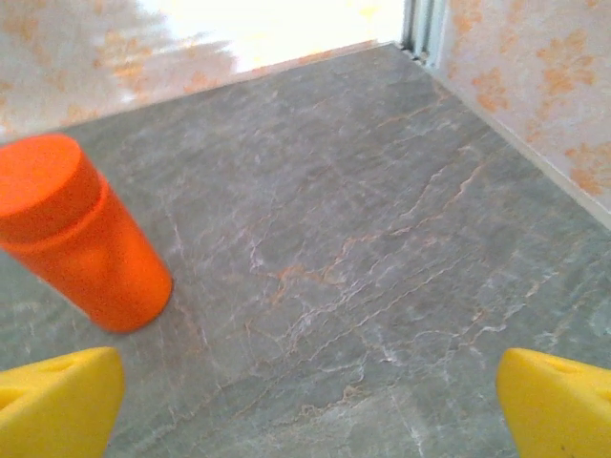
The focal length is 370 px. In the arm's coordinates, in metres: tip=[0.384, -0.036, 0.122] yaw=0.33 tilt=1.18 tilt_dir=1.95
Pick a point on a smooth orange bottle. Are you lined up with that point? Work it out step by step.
Smooth orange bottle: pixel (67, 226)
Spot straight below the gripper: (338, 452)
Error right in the image ≈ -0.107 m
Error up in the image ≈ 0.070 m
Image right, in the arm's axes = (cos(yaw), sin(yaw)) = (cos(0.33), sin(0.33)) = (0.946, 0.324)
Image up, in the arm's axes = (-sin(yaw), cos(yaw)) = (-0.324, 0.946)
Move = error right × image right + error up × image up = -0.107 × (0.946, 0.324) + 0.070 × (-0.324, 0.946) = (-0.124, 0.032) m
Target = tip + move = (0.384, -0.036) + (-0.124, 0.032) = (0.260, -0.004) m
Length of the move = √((-0.124)² + 0.032²) = 0.128 m
Lined up (within 0.02 m)? 0.128 ≥ 0.02, so no
